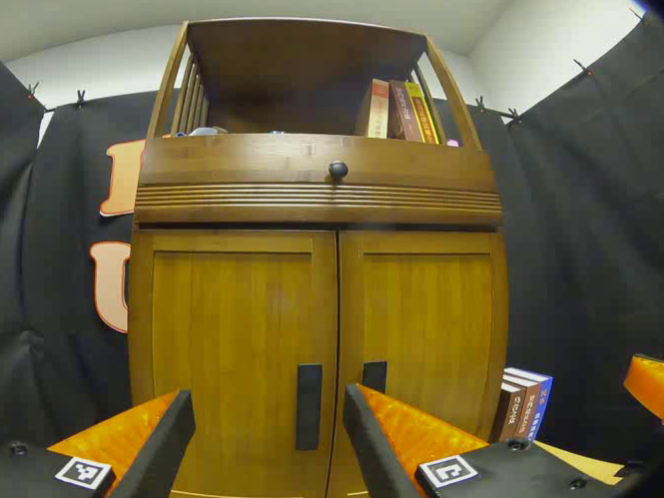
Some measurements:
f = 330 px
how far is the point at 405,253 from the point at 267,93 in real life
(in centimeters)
~70.2cm
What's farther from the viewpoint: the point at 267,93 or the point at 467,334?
the point at 267,93
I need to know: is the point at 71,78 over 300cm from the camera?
nope
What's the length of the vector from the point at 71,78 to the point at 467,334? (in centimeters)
~252.4cm
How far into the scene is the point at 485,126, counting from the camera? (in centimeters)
~120.8cm
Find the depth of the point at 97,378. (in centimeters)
~77.8cm
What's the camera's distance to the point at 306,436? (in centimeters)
~33.8cm
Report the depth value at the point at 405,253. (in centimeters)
~45.2cm
